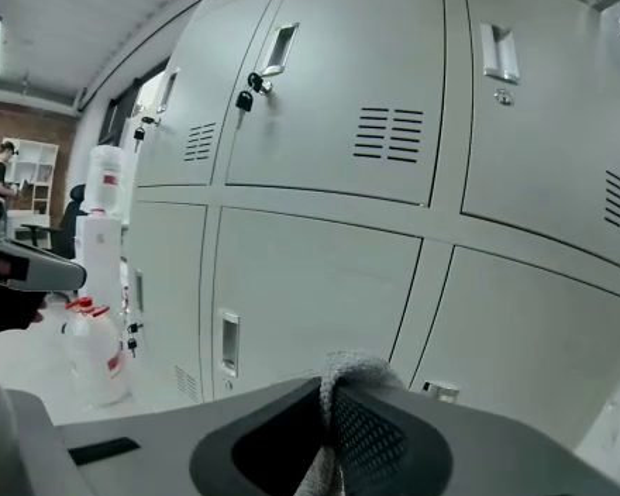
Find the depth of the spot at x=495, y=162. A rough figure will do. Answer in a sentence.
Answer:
The range from the camera to the spot at x=495, y=162 is 6 inches.
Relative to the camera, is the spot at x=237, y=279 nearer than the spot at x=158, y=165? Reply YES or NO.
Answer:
YES
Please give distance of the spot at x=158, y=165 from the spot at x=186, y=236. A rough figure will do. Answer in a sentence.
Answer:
The spot at x=186, y=236 lies at a distance from the spot at x=158, y=165 of about 7 inches.
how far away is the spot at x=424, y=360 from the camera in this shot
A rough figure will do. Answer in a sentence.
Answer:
The camera is separated from the spot at x=424, y=360 by 7 inches.
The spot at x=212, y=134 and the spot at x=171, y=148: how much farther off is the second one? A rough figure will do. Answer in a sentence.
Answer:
Measured from the camera, the spot at x=171, y=148 sits behind the spot at x=212, y=134 by 2 inches.
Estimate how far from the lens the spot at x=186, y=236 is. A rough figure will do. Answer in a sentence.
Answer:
The spot at x=186, y=236 sits 13 inches from the camera.
